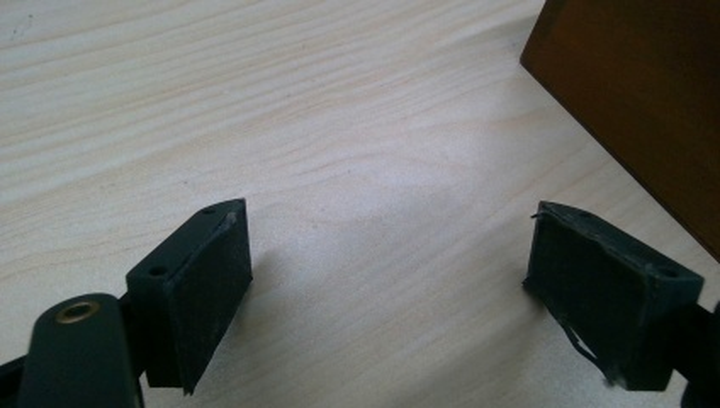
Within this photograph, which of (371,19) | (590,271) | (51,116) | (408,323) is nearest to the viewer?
(590,271)

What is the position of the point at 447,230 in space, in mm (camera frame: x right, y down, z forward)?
(26, 8, 108)

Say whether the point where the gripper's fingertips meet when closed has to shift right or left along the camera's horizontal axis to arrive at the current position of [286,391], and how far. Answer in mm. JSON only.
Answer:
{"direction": "left", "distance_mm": 28}

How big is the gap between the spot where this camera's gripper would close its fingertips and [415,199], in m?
0.010

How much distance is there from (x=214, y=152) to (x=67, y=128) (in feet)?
0.180

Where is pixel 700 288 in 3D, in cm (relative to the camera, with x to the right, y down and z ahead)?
(5.3, 1.3, 5.7)

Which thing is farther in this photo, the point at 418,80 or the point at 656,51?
the point at 418,80

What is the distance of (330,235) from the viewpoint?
106 millimetres

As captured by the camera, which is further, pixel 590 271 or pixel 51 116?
pixel 51 116

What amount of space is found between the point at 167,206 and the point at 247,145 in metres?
0.031

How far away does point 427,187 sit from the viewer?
0.377 ft

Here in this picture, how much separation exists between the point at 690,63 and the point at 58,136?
0.187 meters

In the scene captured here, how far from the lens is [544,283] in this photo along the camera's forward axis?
0.084m

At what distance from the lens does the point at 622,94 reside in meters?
0.109

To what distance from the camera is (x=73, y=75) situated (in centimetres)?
13.7

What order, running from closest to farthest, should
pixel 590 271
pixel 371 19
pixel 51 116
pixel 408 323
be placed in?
pixel 590 271 → pixel 408 323 → pixel 51 116 → pixel 371 19

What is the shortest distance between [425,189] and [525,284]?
0.039m

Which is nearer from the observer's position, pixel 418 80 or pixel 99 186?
pixel 99 186

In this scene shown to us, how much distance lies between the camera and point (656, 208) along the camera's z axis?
111 mm

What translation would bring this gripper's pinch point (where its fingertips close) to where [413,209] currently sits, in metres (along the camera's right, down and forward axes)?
(0.006, -0.005, -0.001)

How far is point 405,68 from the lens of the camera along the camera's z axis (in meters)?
0.140

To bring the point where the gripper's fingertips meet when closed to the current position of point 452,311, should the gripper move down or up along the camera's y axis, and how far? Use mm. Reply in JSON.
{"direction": "down", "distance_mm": 22}

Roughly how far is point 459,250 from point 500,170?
1.27 inches

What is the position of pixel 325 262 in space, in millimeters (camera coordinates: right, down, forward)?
(-9, 16, 102)

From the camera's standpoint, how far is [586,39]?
0.113m

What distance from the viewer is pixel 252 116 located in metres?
0.128

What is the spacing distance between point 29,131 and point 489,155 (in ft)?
0.512
